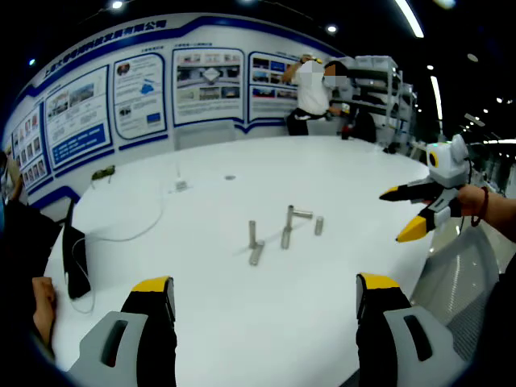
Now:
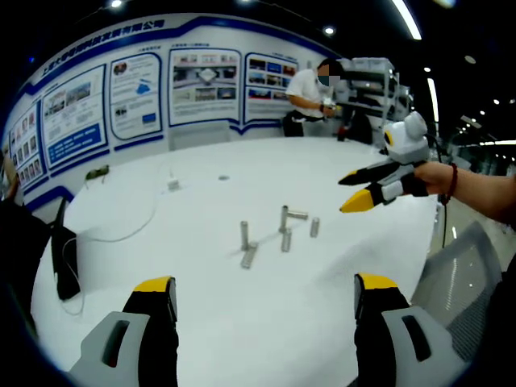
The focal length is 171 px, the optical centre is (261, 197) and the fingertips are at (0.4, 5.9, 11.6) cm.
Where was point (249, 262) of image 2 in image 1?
[257, 260]
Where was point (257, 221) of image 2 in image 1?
[263, 220]
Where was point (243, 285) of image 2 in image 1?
[248, 283]
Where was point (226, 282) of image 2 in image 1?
[233, 279]
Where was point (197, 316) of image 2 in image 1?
[201, 313]
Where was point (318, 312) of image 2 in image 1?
[322, 309]
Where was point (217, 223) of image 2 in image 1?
[224, 222]
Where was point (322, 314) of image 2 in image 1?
[326, 310]
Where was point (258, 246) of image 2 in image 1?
[265, 244]
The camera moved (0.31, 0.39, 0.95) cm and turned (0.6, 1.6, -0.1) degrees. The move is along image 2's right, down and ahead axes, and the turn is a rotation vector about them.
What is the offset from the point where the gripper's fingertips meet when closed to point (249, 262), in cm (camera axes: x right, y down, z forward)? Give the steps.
In image 1: (257, 260)
Lens distortion: small
Without the rotation = (257, 260) rotated by (-0.6, -1.6, 0.1) degrees = (252, 262)
Parallax in x = 252 - 249 = 3 px, too small to triangulate
Depth by eye ≈ 26.8 cm
Right of the camera ≈ -2.0 cm
Down from the camera ≈ 10.7 cm
From the fingertips = (right, down, depth) - fingertips = (-2.0, 10.7, 26.8) - (0.4, 5.9, 11.6) = (-2.4, 4.8, 15.2) cm
Between the fingers? no
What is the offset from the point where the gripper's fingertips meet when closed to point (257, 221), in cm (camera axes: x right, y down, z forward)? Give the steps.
In image 1: (263, 220)
Lens distortion: small
Without the rotation = (263, 220) rotated by (-0.6, -1.6, 0.1) degrees = (258, 222)
Parallax in x = 258 - 257 = 1 px, too small to triangulate
Depth by eye ≈ 37.1 cm
Right of the camera = (x - centre x) × depth / focal length = (257 - 261) × 37.1 / 171 = -0.9 cm
Down from the camera = (y - centre y) × depth / focal length = (221 - 197) × 37.1 / 171 = 5.2 cm
From the fingertips = (right, down, depth) - fingertips = (-0.9, 5.2, 37.1) - (0.4, 5.9, 11.6) = (-1.3, -0.7, 25.5) cm
Between the fingers? no
